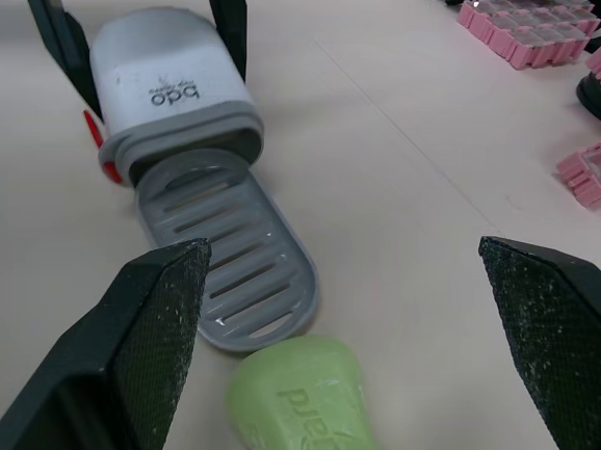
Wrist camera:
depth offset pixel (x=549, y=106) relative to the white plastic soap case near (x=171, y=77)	0.156 m
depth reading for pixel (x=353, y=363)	0.147 m
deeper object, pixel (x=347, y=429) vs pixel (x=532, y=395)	Pixel (x=347, y=429)
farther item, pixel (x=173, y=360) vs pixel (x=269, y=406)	Pixel (x=269, y=406)
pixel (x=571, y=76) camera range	0.362 m
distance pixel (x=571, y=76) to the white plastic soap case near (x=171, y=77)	0.365 m
